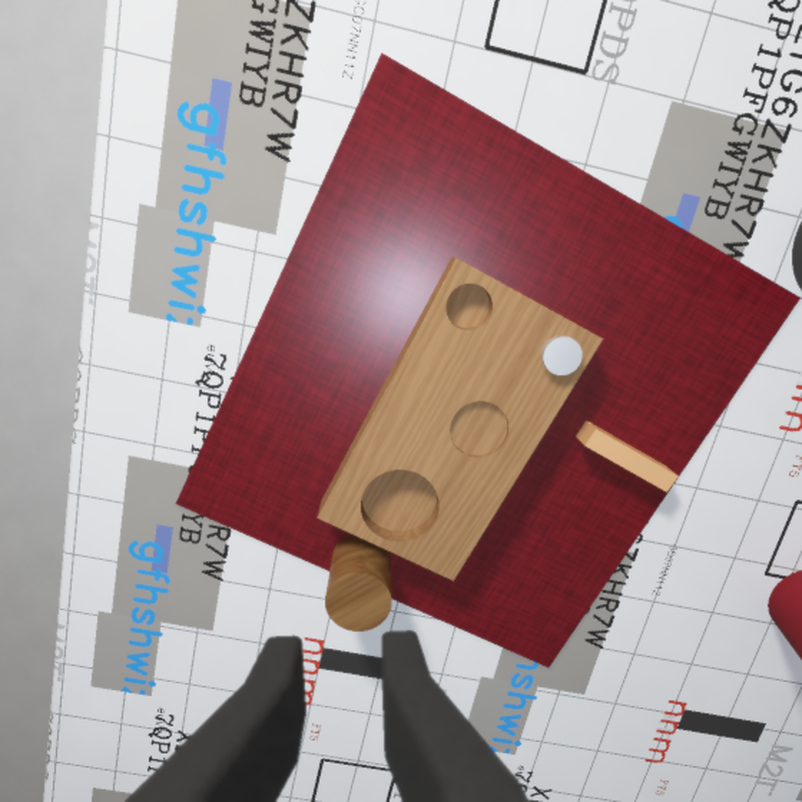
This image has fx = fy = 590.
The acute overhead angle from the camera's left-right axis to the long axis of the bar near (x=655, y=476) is 30 degrees.
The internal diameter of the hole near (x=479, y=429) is 4 cm.
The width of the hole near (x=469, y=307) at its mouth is 3 cm.
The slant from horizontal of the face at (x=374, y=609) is 0 degrees.
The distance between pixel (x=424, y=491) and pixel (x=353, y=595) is 8 cm.
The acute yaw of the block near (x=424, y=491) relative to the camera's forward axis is 33 degrees.
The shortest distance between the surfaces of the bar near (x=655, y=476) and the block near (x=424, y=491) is 3 cm.
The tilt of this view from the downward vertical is 15 degrees.
